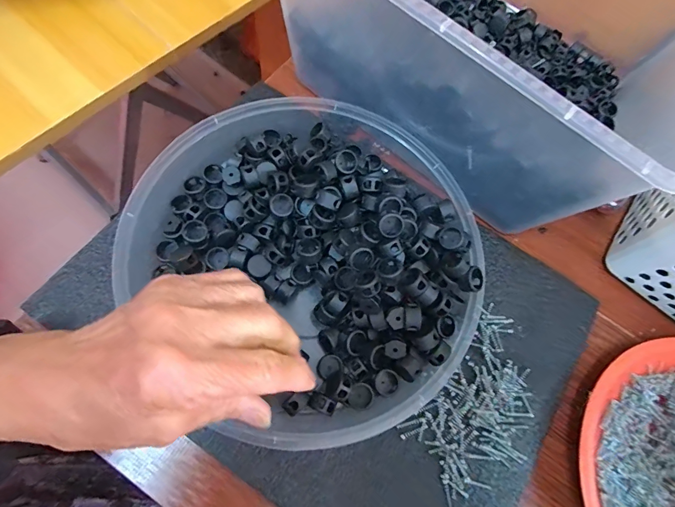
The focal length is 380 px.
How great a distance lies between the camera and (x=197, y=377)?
5.94 inches

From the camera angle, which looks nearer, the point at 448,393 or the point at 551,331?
the point at 448,393

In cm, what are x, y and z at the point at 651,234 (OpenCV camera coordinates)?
(22.7, -1.3, 27.3)

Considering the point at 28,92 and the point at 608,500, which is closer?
the point at 608,500

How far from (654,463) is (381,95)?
326 mm

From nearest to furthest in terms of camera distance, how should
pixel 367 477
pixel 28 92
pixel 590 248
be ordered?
pixel 367 477
pixel 590 248
pixel 28 92

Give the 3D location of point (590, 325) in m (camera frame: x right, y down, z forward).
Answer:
(0.197, 0.056, 0.295)

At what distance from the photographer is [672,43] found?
0.35 m

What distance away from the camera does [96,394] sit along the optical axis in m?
0.15

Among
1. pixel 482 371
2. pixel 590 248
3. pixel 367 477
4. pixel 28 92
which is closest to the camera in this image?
pixel 367 477

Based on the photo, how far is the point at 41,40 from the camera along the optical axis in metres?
0.40

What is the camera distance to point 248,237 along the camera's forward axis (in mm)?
268

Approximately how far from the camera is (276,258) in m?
0.26

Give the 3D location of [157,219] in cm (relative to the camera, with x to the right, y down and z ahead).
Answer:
(-12.6, -2.4, 26.4)

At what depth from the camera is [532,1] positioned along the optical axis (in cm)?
43.5

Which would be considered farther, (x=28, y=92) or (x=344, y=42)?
(x=28, y=92)

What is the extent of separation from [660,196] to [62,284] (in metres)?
0.45

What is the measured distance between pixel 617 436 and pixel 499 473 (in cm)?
9.2

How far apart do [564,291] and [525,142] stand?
13.5cm

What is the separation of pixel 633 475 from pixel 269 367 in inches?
10.46

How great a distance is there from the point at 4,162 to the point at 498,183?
41.5cm

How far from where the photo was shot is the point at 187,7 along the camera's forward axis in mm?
460

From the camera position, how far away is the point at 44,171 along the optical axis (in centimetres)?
82.6
